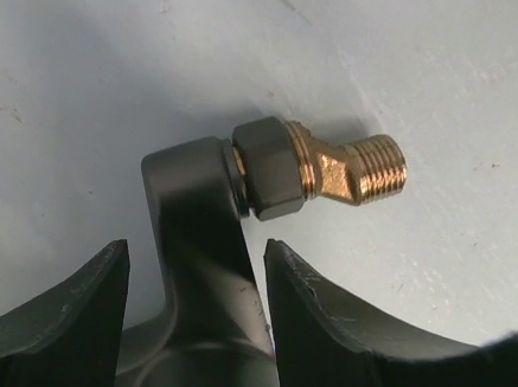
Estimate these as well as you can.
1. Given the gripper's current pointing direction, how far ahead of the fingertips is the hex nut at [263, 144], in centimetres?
1.3
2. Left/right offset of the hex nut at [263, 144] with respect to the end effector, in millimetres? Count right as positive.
19
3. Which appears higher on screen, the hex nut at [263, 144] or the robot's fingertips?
the hex nut at [263, 144]
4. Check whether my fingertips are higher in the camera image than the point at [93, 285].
yes
